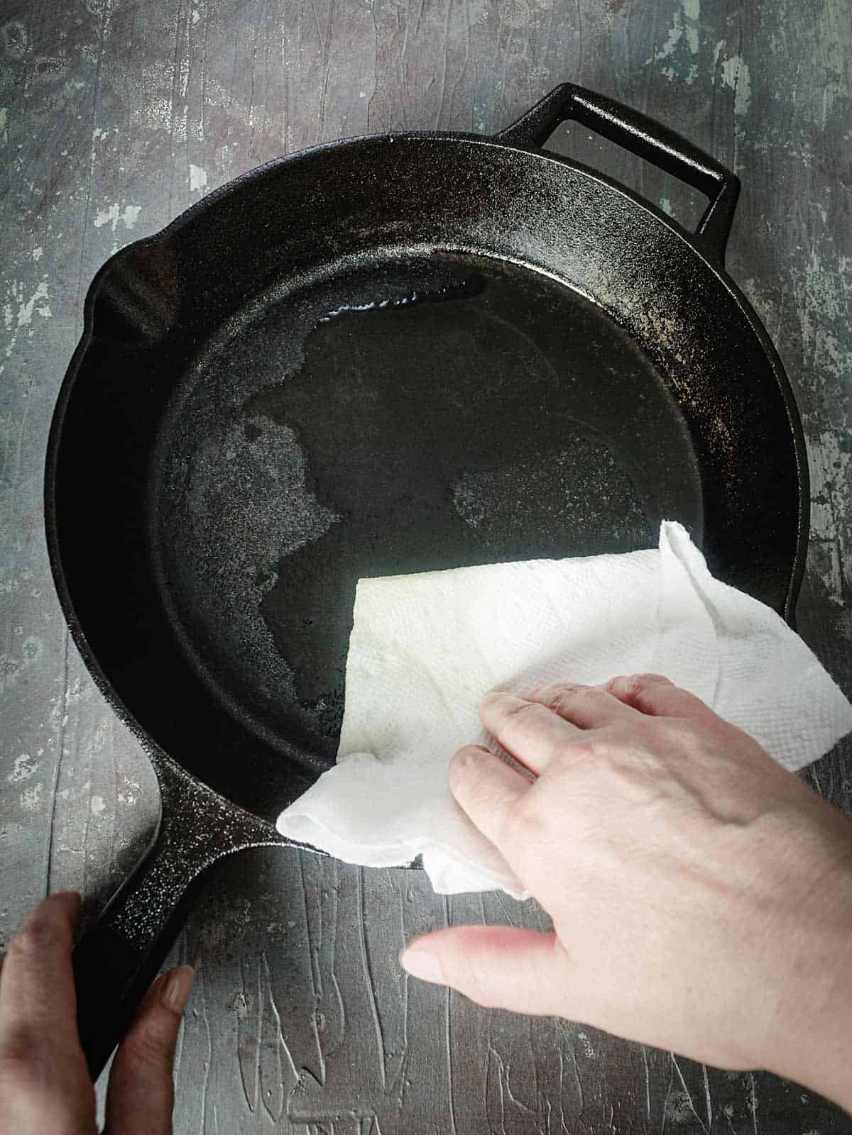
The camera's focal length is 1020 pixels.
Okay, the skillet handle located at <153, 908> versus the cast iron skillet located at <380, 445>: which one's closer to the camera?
skillet handle

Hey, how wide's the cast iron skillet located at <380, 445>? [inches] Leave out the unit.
12.2

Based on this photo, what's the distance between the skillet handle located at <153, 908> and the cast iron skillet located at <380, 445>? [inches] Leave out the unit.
8.1

